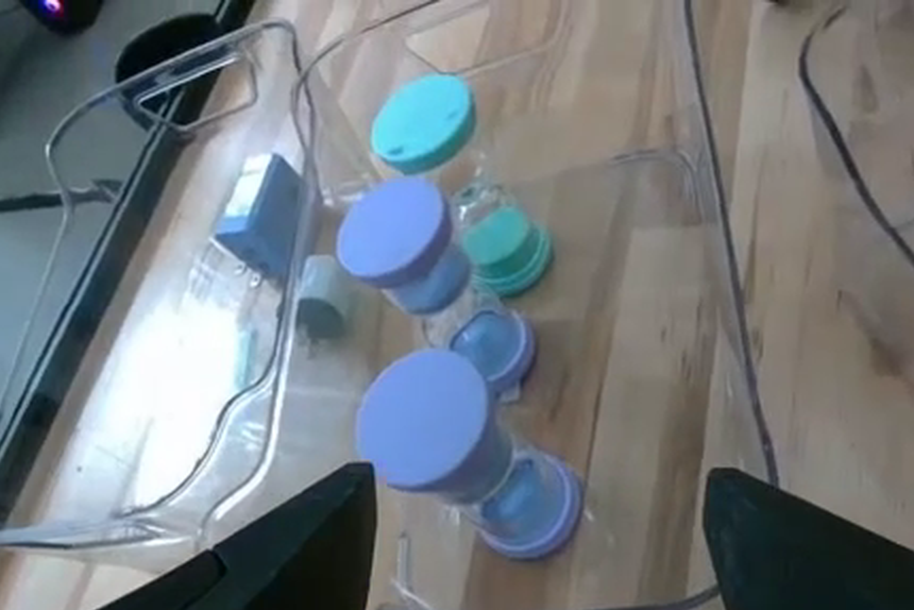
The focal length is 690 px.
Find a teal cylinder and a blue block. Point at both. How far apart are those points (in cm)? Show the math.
Teal cylinder: at (426, 124), depth: about 26.6 cm
Blue block: at (258, 207), depth: about 38.1 cm
Difference in the image plane: about 10.2 cm
Depth difference = 38.1 - 26.6 = 11.5 cm
Distance = sqrt(difference in the image plane^2 + depth difference^2) = sqrt(10.2^2 + 11.5^2) = 15.4 cm
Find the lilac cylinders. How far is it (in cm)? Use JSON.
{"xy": [428, 426], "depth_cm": 20.2}
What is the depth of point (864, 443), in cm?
24.7
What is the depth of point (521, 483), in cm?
27.7
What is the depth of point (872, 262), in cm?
27.5
